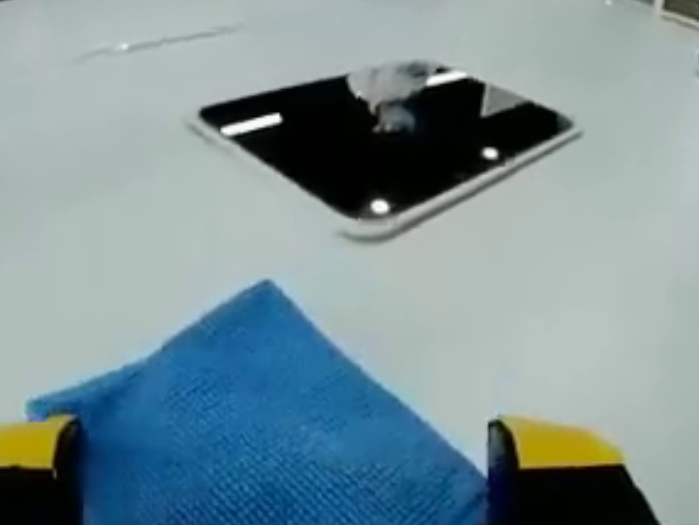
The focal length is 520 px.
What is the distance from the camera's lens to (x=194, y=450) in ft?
0.409

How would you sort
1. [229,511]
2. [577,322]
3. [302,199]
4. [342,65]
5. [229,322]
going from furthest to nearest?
1. [342,65]
2. [302,199]
3. [577,322]
4. [229,322]
5. [229,511]

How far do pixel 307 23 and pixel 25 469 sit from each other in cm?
57.7

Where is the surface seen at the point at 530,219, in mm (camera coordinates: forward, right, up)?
(250, 92, 19)

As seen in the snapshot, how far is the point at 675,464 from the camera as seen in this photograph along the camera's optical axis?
140mm

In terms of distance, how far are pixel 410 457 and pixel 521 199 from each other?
174 mm

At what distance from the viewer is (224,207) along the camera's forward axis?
0.236 meters

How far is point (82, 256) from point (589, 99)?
428mm

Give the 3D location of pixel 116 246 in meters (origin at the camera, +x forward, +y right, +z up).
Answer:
(0.204, -0.099, 0.005)

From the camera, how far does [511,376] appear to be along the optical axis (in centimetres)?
17.1

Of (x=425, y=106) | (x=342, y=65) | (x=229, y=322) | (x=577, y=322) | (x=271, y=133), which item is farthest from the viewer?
(x=342, y=65)

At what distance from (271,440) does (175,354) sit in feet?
0.137

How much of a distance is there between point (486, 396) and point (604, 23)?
0.930 metres

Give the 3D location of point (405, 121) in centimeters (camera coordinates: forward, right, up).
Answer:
(32.0, 3.7, 8.9)

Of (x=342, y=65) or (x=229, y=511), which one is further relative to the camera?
(x=342, y=65)

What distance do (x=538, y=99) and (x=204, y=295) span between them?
334mm

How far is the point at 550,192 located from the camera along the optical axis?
10.80 inches

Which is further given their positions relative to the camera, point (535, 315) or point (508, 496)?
point (535, 315)

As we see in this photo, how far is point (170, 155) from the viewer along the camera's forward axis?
0.273 m

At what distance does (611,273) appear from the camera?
22.0cm

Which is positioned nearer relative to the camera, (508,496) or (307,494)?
(508,496)

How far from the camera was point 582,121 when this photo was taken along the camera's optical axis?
0.370 meters

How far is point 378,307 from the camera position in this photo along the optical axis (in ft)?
0.634
